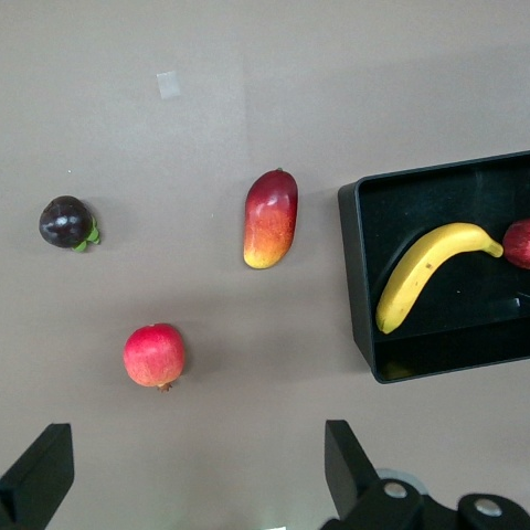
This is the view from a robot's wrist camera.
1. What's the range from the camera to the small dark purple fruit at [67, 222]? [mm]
Relative to the camera, the small dark purple fruit at [67, 222] sits at a depth of 498 mm.
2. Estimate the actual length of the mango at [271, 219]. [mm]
In real life, the mango at [271, 219] is about 117 mm long.
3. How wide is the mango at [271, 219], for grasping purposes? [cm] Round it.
Edge to edge, the mango at [271, 219] spans 6 cm.
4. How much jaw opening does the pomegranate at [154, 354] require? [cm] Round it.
The estimated width of the pomegranate at [154, 354] is 8 cm.
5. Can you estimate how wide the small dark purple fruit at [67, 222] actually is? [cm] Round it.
The breadth of the small dark purple fruit at [67, 222] is about 6 cm.
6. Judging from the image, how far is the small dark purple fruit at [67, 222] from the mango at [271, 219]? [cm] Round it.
The small dark purple fruit at [67, 222] and the mango at [271, 219] are 24 cm apart.
